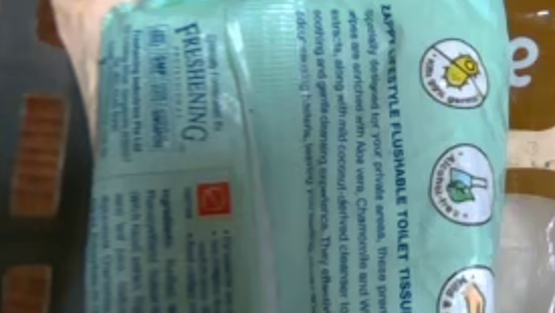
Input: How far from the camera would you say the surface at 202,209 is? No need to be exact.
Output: Looks like 4 inches.
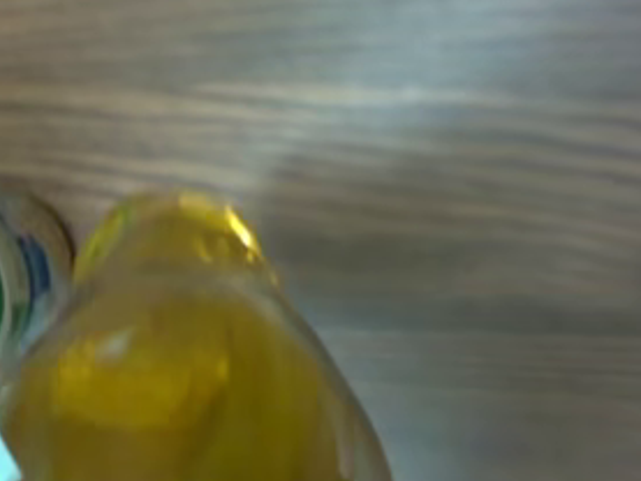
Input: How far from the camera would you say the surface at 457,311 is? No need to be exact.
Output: Looks like 11 inches.
